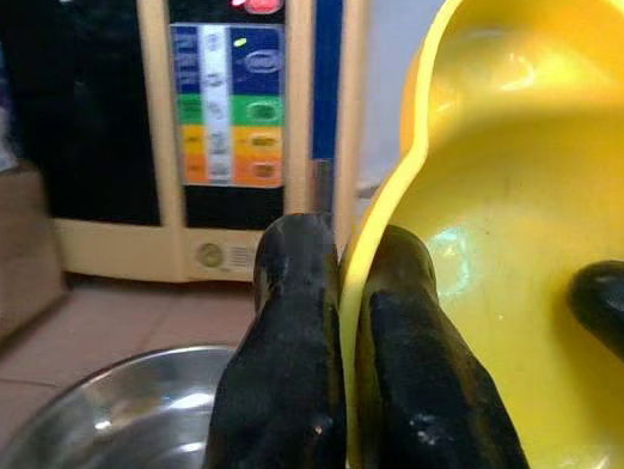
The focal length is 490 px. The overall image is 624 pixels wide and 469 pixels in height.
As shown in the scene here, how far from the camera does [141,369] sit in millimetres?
253

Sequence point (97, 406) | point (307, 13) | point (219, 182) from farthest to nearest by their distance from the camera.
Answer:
point (219, 182), point (307, 13), point (97, 406)

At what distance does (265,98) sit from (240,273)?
12.4 centimetres

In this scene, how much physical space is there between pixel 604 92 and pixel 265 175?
0.223 meters

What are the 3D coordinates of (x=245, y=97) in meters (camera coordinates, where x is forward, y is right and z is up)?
(0.295, -0.041, 0.084)

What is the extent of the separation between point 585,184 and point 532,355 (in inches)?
1.89

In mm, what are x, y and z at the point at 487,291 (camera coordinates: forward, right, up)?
(130, 47, -15)

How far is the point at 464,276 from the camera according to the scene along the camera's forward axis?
0.129 meters

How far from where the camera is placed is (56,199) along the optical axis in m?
0.332

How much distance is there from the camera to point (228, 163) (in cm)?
31.1

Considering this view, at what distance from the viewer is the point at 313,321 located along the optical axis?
0.213 ft

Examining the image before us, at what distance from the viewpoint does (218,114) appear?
0.299 meters

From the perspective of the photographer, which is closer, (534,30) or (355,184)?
(534,30)

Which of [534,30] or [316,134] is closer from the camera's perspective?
[534,30]

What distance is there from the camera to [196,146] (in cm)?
30.8

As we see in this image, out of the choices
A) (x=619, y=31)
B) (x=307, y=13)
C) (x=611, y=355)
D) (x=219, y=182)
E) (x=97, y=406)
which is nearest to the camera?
(x=619, y=31)

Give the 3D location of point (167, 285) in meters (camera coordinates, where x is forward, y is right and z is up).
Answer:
(0.384, -0.116, -0.041)

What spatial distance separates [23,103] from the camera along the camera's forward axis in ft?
1.008

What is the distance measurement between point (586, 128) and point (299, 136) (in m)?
0.201

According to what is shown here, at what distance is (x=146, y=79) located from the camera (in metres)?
0.293

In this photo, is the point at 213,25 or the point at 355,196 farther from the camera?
the point at 355,196

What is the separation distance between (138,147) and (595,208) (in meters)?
0.267

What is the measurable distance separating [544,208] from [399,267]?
0.234ft
